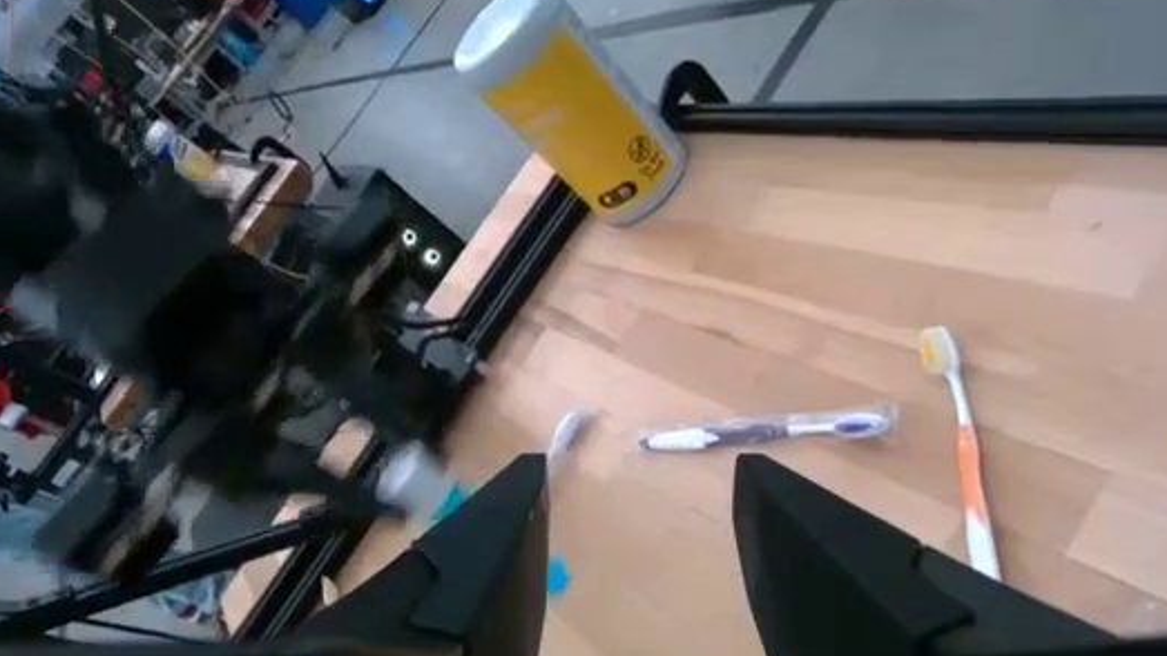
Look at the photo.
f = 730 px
Query: How long is the bottle at [536, 68] physically? I need it in cm. Return JSON.
Result: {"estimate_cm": 22.5}
Query: Along the viewing direction, how far away is the bottle at [536, 68]? I need it in cm. Return JSON.
Result: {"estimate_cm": 57.3}
Query: How much is the width of the bottle at [536, 68]? I need it in cm. Return JSON.
Result: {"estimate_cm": 9.5}
